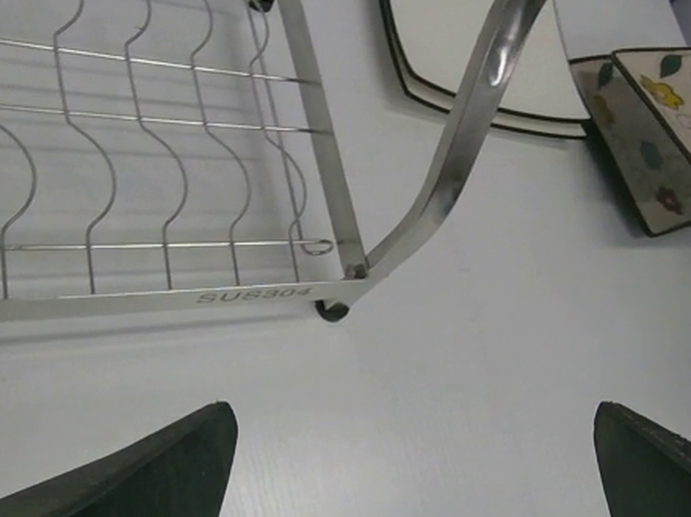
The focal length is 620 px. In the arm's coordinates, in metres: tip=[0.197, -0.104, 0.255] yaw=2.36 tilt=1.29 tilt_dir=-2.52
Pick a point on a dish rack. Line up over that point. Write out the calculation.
Dish rack: pixel (124, 137)
Spot straight below the gripper: (204, 504)
Offset right in the picture ≈ -0.078 m
Offset up in the picture ≈ 0.224 m
Picture right, in the arm's axes = (cos(yaw), sin(yaw)) = (cos(2.36), sin(2.36)) = (-0.710, 0.704)
Picture up, in the arm's axes = (-sin(yaw), cos(yaw)) = (-0.704, -0.710)
Move = offset right × picture right + offset up × picture up = -0.078 × (-0.710, 0.704) + 0.224 × (-0.704, -0.710) = (-0.102, -0.214) m
Goal = tip + move = (0.197, -0.104) + (-0.102, -0.214) = (0.095, -0.318) m
Distance to move = √((-0.102)² + (-0.214)²) = 0.237 m
Lined up already (within 0.02 m)? 0.237 ≥ 0.02, so no
